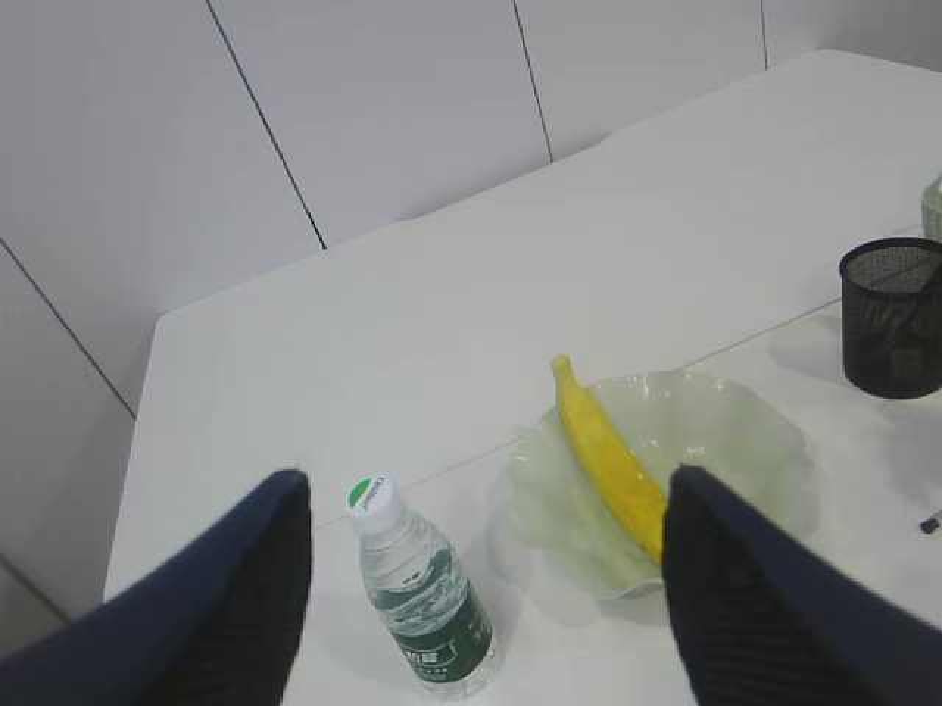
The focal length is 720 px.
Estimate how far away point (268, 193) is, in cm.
107.4
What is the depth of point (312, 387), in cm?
84.1
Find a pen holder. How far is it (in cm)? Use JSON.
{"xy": [894, 316], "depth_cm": 54.3}
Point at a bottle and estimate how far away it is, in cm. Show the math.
Position in the image: (420, 603)
Endpoints: (372, 601), (458, 557)
Span in pixels = sqrt((458 - 372)^2 + (601 - 557)^2) = 97 px
Real span ≈ 5.8 cm
Depth = focal length * real span / span in pixels = 720 * 5.8 / 97 = 43.1 cm
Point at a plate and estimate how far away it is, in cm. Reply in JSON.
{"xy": [751, 441], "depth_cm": 54.5}
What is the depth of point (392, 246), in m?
1.085
